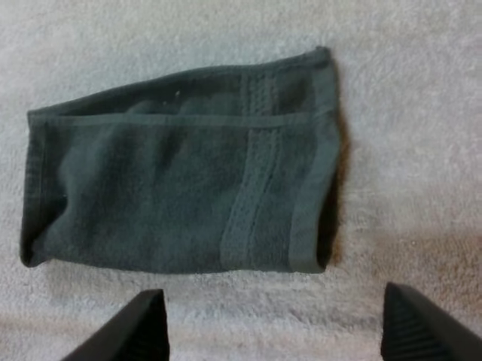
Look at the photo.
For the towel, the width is 155 millimetres.
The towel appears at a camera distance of 339 millimetres.
